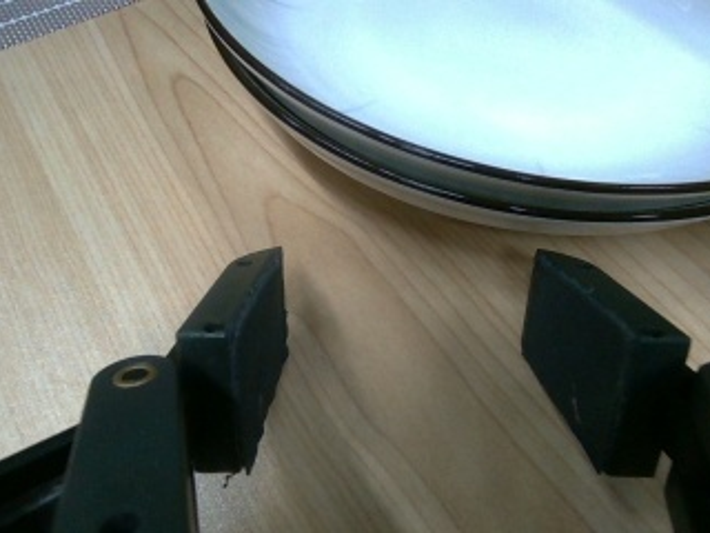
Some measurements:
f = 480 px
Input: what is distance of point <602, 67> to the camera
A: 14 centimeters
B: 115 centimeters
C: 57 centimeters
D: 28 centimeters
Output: A: 14 centimeters
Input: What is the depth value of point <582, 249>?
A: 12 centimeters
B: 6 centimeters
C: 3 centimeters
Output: A: 12 centimeters
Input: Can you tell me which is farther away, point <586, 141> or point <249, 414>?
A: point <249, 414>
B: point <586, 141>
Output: B: point <586, 141>
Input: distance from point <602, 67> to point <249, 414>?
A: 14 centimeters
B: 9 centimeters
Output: A: 14 centimeters
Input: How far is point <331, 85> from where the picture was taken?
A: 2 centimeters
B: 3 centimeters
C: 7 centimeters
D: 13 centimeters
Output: D: 13 centimeters
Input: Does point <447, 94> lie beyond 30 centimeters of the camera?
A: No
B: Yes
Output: A: No
